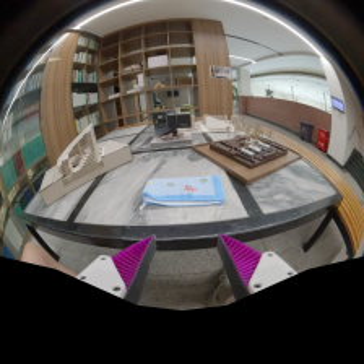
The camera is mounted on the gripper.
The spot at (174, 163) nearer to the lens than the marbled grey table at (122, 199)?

nope

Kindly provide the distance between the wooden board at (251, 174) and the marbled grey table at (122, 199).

Looks like 48.6 cm.

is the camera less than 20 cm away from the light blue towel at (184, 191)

nope

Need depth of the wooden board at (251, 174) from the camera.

Looks like 51.5 cm.

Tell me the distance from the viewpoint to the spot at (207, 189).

Roughly 44.4 cm from the viewpoint.

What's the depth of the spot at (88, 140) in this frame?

It's 52.9 cm away.

